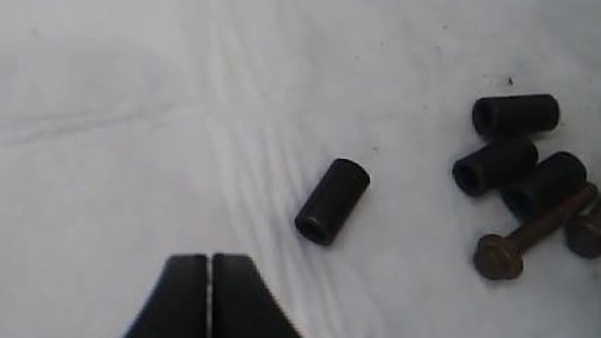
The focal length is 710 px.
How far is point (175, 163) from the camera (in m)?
0.294
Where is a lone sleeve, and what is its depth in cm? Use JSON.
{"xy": [333, 202], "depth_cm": 28.5}
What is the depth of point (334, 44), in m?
0.334
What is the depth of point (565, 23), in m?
0.367
